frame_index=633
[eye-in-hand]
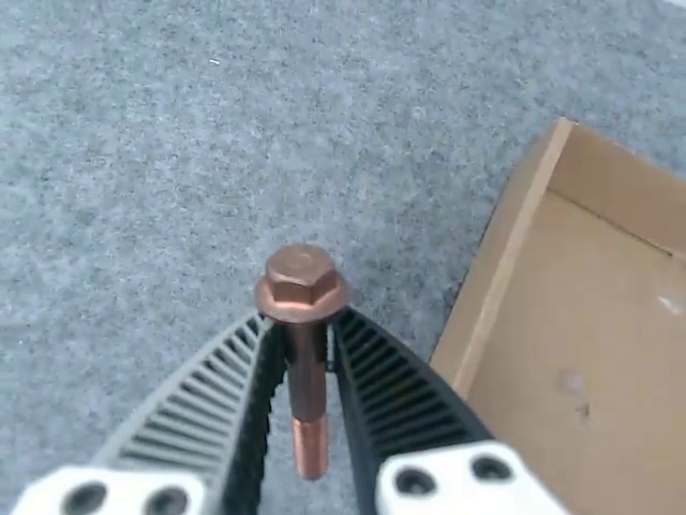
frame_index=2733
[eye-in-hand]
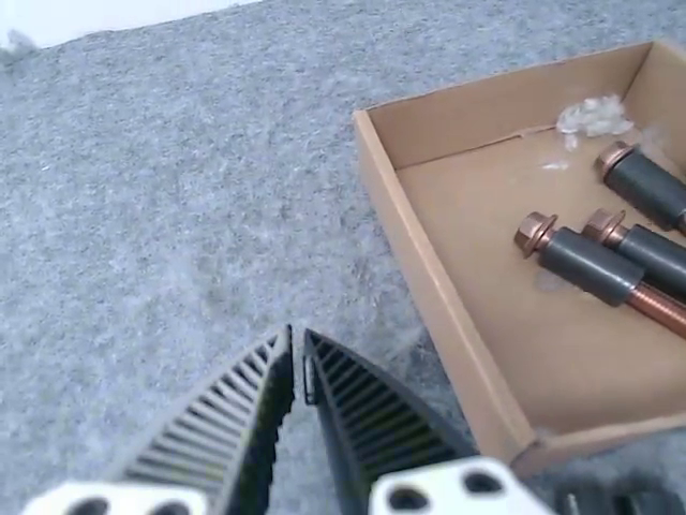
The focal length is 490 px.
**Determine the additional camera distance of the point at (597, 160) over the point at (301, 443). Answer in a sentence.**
In this image, the point at (597, 160) is behind the point at (301, 443) by roughly 2.6 inches.

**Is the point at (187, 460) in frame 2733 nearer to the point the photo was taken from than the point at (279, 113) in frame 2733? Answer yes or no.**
yes

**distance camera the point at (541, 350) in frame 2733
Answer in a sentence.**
The point at (541, 350) in frame 2733 sits 8.2 inches from the camera.

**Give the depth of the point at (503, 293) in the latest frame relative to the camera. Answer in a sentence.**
The distance between the camera and the point at (503, 293) in the latest frame comes out to 8.9 inches.

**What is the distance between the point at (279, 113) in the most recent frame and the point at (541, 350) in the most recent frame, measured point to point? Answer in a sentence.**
The point at (279, 113) in the most recent frame and the point at (541, 350) in the most recent frame sit about 8.8 inches from each other.

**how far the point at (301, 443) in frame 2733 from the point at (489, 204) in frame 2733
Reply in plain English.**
Straight-line distance, the point at (301, 443) in frame 2733 to the point at (489, 204) in frame 2733: 6.0 inches.

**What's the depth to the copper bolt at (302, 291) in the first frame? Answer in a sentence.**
Measured from the camera, the copper bolt at (302, 291) in the first frame is 4.1 inches away.

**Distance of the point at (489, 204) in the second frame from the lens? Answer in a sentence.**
The estimated depth of the point at (489, 204) in the second frame from the camera is 10.1 inches.

